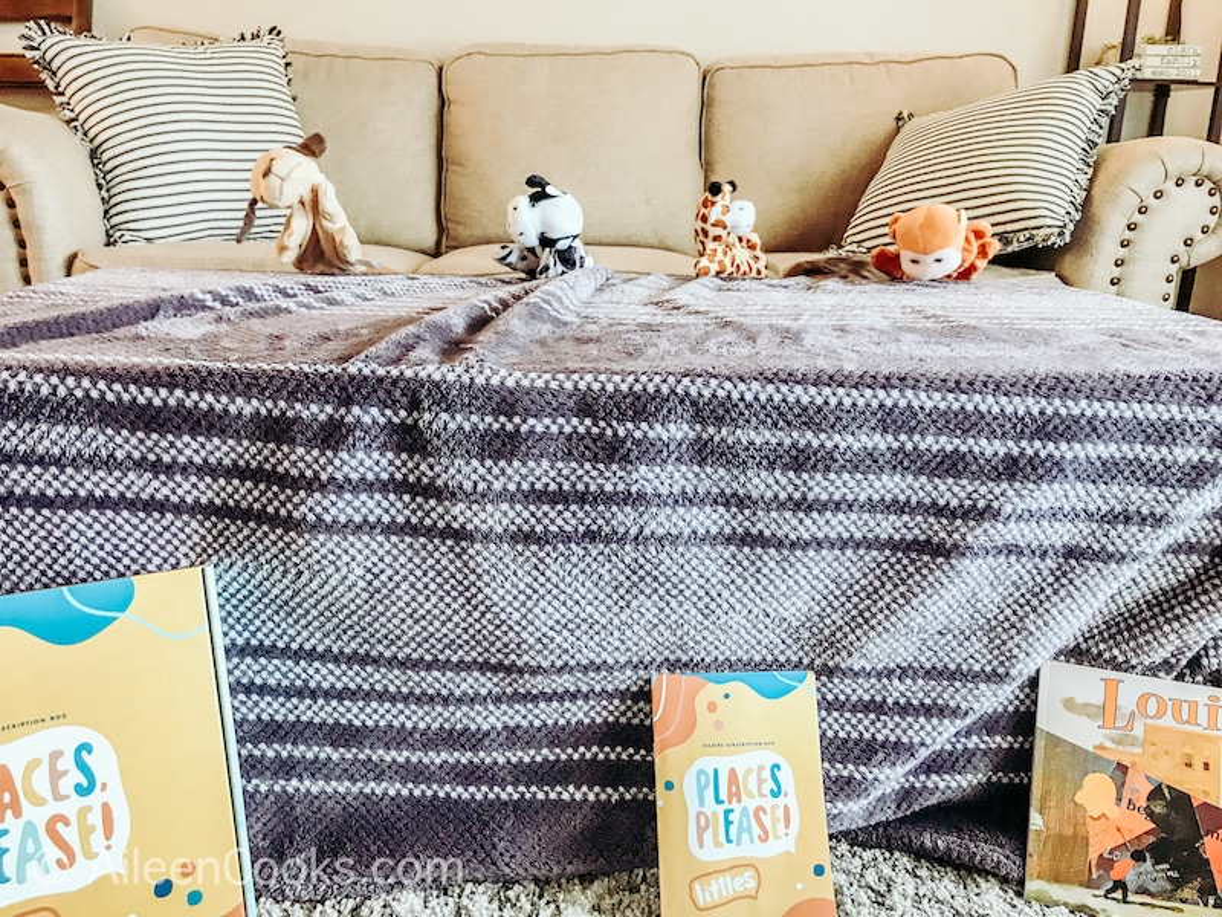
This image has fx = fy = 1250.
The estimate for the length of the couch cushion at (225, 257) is 0.61 meters.
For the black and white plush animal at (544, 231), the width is 0.15 meters.
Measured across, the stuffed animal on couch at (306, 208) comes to 0.17 meters.
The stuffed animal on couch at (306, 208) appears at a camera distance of 2.01 meters.
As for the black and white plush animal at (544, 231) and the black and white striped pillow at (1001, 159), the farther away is the black and white striped pillow.
